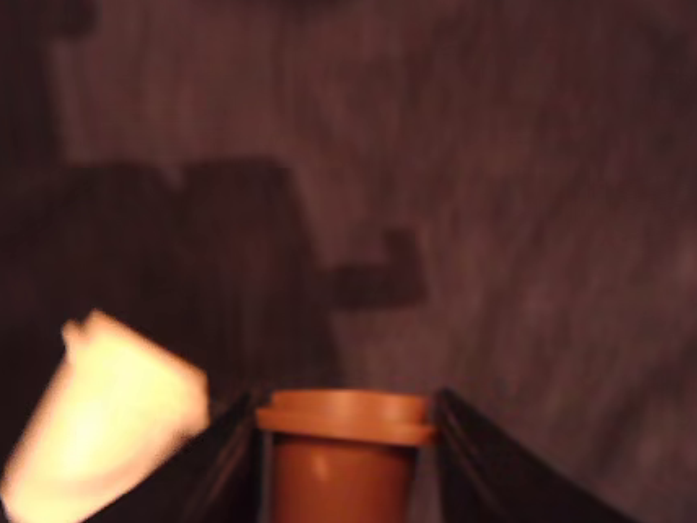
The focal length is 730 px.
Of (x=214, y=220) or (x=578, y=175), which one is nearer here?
(x=214, y=220)

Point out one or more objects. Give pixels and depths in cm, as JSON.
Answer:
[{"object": "terracotta brown capsule", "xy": [341, 514], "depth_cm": 11.0}]

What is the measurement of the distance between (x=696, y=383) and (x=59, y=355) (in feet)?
0.587

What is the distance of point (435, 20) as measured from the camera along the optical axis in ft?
0.754

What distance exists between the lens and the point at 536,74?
0.764 ft

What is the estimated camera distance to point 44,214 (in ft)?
0.630

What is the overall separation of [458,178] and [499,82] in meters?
0.035

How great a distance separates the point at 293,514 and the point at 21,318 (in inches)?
4.22

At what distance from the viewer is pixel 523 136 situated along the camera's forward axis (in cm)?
22.7

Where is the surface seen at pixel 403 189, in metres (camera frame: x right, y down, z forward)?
(0.016, -0.021, 0.215)

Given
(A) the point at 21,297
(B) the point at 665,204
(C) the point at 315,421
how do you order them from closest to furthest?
(C) the point at 315,421 < (A) the point at 21,297 < (B) the point at 665,204

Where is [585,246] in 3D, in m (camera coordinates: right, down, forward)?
(0.070, -0.004, 0.223)

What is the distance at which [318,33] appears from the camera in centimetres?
22.2

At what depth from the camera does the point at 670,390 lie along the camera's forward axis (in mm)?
218

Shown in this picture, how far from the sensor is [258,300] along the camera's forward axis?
19.9cm

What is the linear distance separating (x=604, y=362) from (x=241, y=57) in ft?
0.452

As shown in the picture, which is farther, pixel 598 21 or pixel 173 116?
pixel 598 21

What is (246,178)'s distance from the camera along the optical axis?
20.6 cm
